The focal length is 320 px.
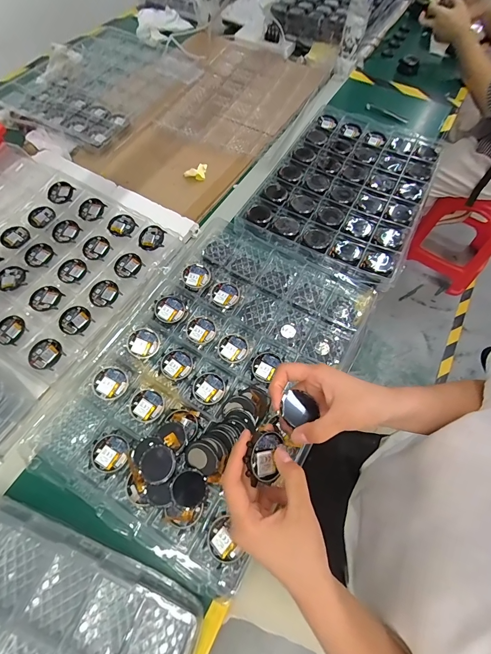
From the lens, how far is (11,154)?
0.600 metres

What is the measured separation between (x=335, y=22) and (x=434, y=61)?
1.090 feet

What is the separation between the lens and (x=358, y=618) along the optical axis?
272 mm

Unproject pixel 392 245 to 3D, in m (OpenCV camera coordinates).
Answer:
(0.265, -0.147, 0.568)

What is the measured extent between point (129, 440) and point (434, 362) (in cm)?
126.2

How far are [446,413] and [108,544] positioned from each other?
412 mm

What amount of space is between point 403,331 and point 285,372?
1.192 metres

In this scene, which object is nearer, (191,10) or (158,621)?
(158,621)

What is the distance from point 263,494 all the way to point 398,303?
51.24 inches

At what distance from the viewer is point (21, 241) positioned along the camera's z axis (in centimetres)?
53.0

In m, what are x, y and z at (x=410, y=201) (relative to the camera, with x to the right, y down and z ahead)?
(0.325, -0.247, 0.619)

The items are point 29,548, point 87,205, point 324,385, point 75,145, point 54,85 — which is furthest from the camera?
point 54,85

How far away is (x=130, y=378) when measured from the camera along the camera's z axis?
0.438 meters

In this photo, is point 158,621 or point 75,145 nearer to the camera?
point 158,621

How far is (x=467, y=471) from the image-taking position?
29.2 centimetres

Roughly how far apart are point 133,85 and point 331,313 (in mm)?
758

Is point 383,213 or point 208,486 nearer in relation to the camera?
point 208,486

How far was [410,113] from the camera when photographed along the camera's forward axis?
2.593 ft

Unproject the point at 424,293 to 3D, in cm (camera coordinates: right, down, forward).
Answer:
(80.9, -15.2, 142.6)

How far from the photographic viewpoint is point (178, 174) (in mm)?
671

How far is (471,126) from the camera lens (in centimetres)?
108.8

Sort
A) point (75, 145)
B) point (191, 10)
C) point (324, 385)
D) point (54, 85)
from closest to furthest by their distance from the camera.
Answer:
point (324, 385) < point (75, 145) < point (54, 85) < point (191, 10)

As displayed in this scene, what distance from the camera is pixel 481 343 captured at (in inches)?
52.03
